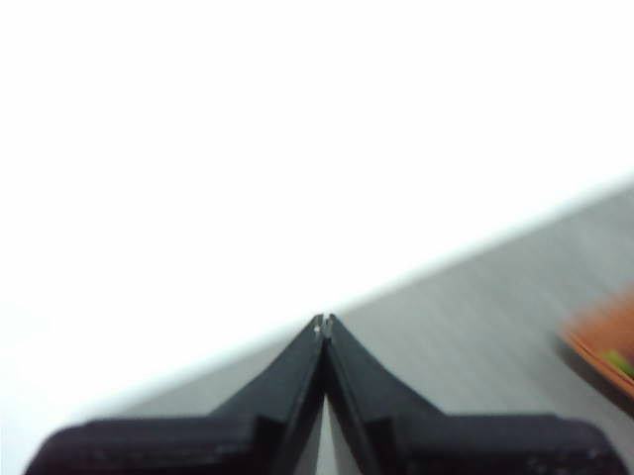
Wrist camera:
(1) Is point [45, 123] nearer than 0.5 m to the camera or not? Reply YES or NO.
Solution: NO
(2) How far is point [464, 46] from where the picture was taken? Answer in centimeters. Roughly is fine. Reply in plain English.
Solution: The range from the camera to point [464, 46] is 78 cm.
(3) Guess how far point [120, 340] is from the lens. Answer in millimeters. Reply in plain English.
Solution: In camera coordinates, point [120, 340] has a depth of 798 mm.
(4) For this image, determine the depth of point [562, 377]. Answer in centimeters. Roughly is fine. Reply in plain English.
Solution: Point [562, 377] appears at a camera distance of 61 cm.
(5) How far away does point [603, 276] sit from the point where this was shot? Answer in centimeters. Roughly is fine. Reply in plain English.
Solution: The camera sees point [603, 276] at a depth of 77 cm.
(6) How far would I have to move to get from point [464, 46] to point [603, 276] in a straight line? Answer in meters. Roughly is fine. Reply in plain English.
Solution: The segment joining point [464, 46] and point [603, 276] has a length of 0.46 m.
